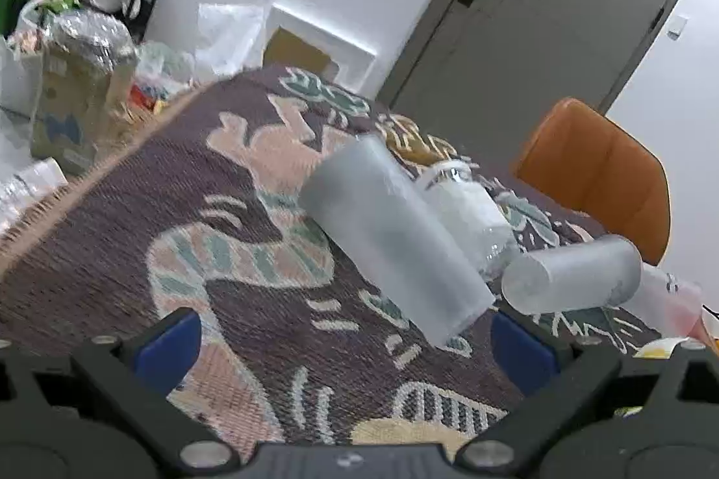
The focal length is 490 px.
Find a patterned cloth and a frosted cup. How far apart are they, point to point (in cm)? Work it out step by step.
Patterned cloth: at (199, 222), depth ≈ 31.8 cm
Frosted cup: at (365, 202), depth ≈ 33.6 cm
Difference across the image ≈ 11.4 cm
Depth difference = 33.6 - 31.8 = 1.8 cm
Distance = √(difference across the image² + depth difference²) = √(11.4² + 1.8²) = 11.5 cm
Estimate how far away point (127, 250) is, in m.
0.269
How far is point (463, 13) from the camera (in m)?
1.715
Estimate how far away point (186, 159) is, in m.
0.365
